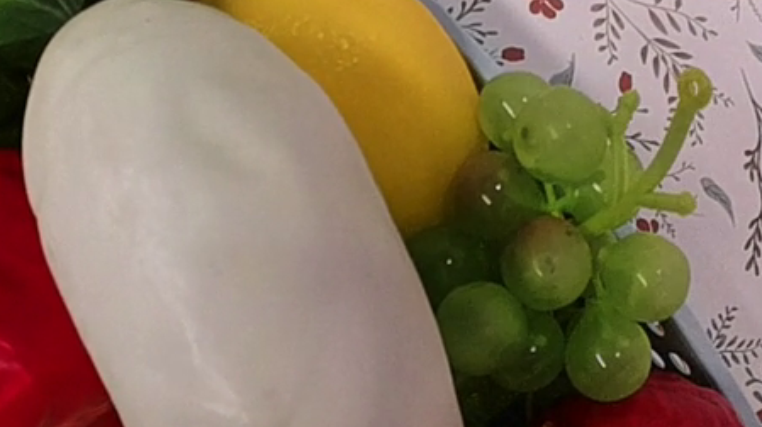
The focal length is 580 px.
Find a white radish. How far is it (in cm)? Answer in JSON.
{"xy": [238, 321], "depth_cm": 6.6}
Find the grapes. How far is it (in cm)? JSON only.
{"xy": [552, 270], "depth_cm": 10.0}
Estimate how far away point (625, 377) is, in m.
0.100
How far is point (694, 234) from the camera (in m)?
0.197
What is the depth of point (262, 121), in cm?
7.3
